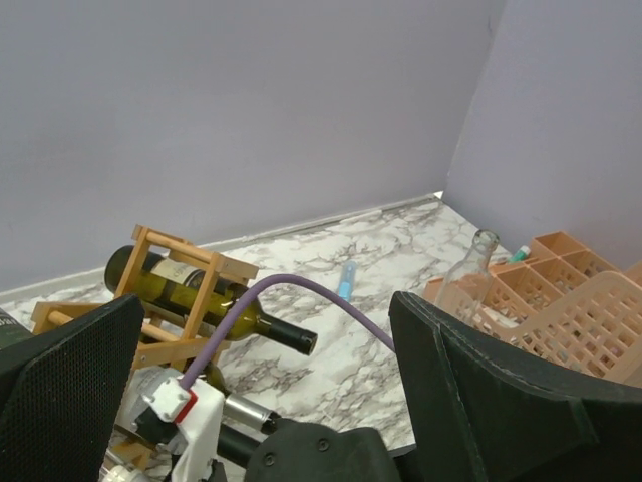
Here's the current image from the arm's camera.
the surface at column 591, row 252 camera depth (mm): 873
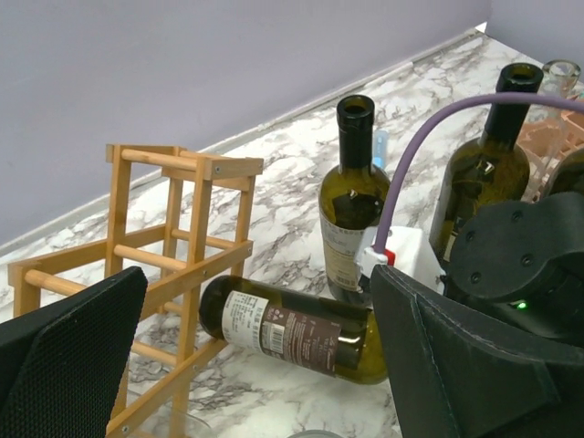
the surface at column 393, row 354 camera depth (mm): 125
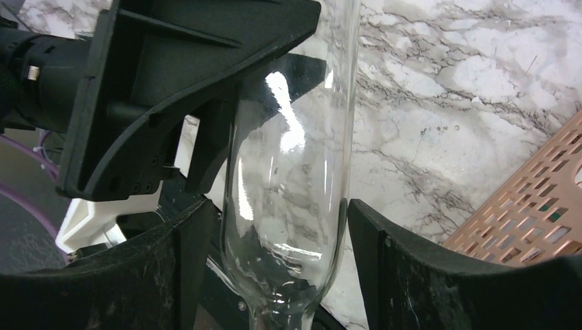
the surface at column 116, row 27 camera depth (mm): 115
